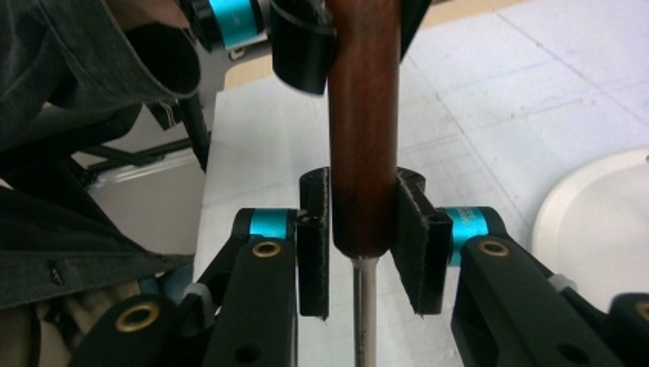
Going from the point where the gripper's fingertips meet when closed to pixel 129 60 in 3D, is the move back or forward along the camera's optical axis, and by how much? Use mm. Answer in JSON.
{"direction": "forward", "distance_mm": 93}

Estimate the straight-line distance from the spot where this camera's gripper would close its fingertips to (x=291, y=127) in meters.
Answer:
0.257

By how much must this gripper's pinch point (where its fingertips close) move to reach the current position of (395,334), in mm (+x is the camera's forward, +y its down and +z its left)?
(89, 86, -34)

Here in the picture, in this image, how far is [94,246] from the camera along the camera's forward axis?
0.356 m

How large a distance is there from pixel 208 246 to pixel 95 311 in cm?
11.8

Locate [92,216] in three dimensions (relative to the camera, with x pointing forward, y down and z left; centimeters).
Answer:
(43.5, 4.5, 30.6)

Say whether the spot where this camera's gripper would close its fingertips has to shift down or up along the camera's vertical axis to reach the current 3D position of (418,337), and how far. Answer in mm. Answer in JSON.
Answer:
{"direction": "down", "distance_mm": 86}

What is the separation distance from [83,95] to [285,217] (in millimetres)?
235

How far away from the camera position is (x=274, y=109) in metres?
0.387

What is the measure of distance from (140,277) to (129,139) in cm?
152.5

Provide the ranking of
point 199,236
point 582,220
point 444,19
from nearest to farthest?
point 582,220 < point 199,236 < point 444,19

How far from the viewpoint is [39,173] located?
36.9 centimetres

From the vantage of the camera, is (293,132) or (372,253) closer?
(372,253)

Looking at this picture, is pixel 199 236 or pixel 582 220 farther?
pixel 199 236

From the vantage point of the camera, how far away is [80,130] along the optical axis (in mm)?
314

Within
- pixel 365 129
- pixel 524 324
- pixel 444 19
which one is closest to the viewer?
pixel 524 324

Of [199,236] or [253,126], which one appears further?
[253,126]

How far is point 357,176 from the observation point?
83mm

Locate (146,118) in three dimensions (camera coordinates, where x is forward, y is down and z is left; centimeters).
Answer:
(172.4, -33.3, 93.0)

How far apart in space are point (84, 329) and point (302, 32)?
0.312 metres

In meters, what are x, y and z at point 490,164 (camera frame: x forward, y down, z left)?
(0.267, -0.015, -0.133)

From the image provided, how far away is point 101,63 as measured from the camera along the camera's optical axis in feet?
0.687

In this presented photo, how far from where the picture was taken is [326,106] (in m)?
0.369

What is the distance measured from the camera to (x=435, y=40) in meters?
0.406

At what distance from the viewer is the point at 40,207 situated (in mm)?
346

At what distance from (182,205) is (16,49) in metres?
1.104

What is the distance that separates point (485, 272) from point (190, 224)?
48.64 inches
